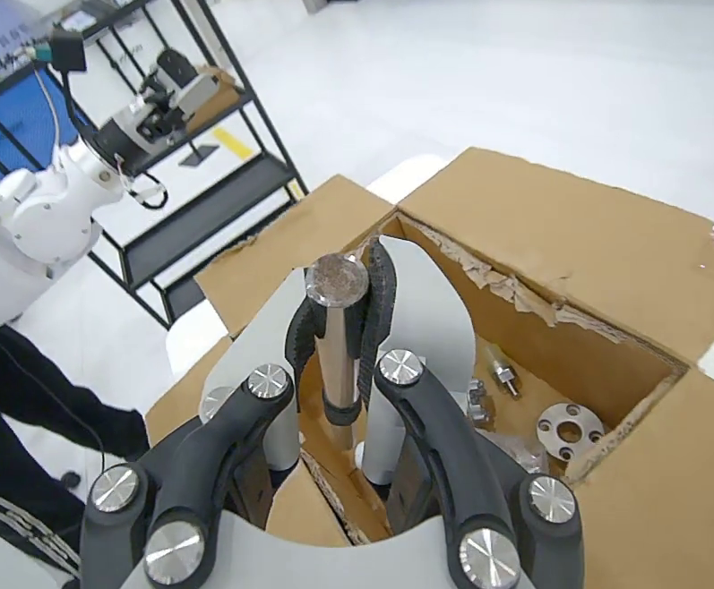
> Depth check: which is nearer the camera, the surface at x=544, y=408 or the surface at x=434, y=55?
the surface at x=544, y=408
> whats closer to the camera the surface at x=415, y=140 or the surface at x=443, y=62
the surface at x=415, y=140
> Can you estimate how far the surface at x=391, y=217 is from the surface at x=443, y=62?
250 cm
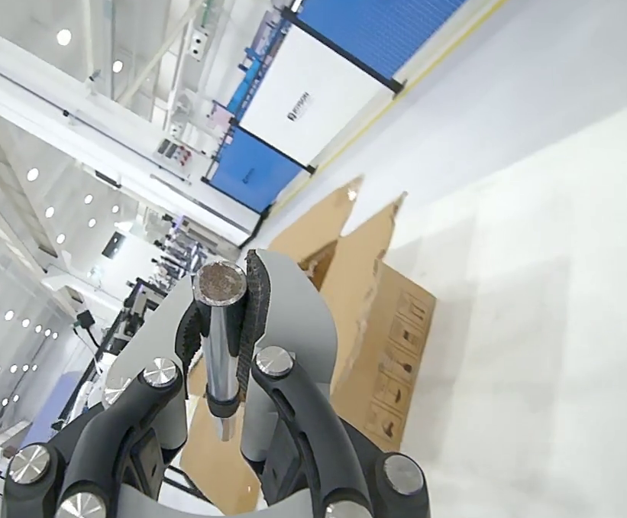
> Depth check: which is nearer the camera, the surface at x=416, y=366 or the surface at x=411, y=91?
the surface at x=416, y=366
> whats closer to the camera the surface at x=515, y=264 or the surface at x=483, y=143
the surface at x=515, y=264
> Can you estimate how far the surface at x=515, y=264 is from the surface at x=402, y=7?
298 cm
